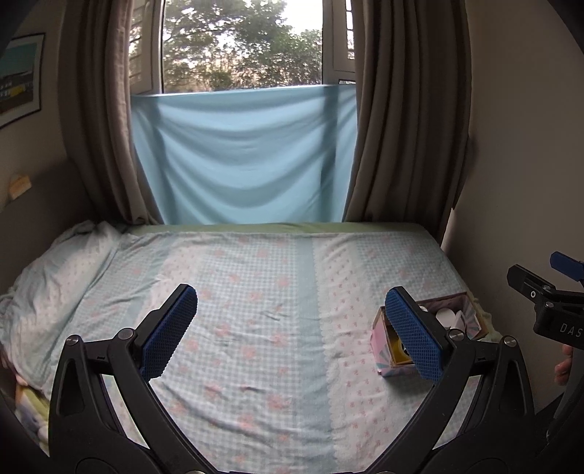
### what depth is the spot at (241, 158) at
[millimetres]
1110 millimetres from the camera.

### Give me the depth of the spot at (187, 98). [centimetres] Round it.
93 centimetres.

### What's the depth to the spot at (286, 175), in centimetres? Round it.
Looks like 116 centimetres.

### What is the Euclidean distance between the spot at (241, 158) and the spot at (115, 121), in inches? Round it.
I get 27 inches.

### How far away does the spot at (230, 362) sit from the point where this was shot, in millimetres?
496 millimetres from the camera.

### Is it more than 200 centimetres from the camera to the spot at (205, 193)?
no

